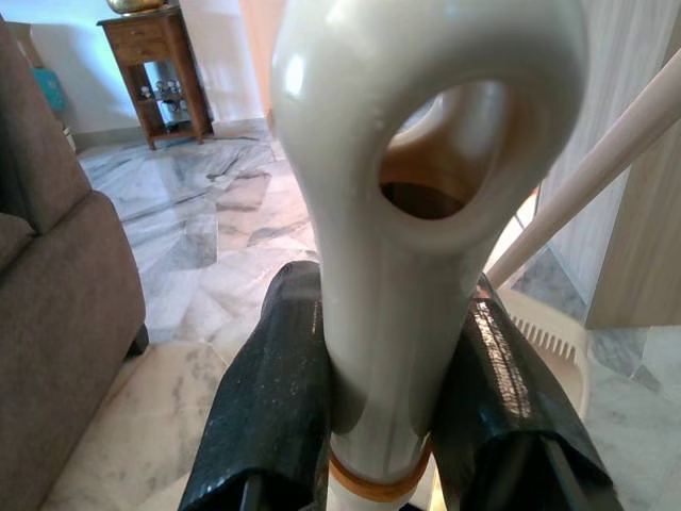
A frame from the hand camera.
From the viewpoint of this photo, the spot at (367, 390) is 3 in away.
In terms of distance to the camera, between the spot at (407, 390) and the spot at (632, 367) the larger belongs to the spot at (632, 367).
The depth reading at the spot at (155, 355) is 44 in.
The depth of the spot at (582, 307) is 43 in.
